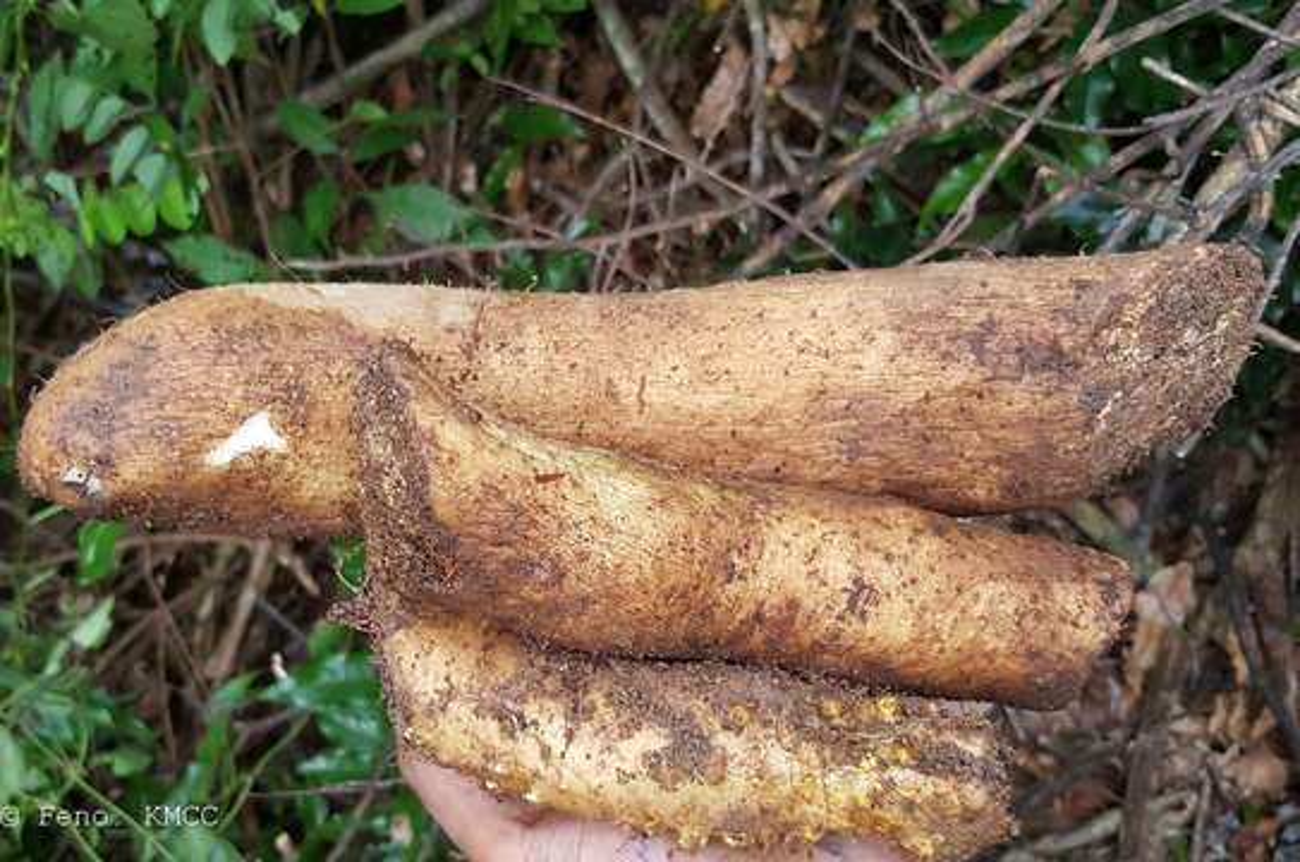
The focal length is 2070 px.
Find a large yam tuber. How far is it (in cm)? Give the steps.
Location: (671, 379)
Opposite edges: (29, 417), (1246, 350)
Span in the image = sqrt((1246 - 29)^2 + (417 - 350)^2) = 1219 px
Actual span ≈ 33.0 cm
Distance = focal length * actual span / span in the image = 2070 * 33.0 / 1219 = 56.0 cm
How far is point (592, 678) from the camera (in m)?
0.55
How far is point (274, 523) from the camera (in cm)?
56.1
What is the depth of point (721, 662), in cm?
56.3
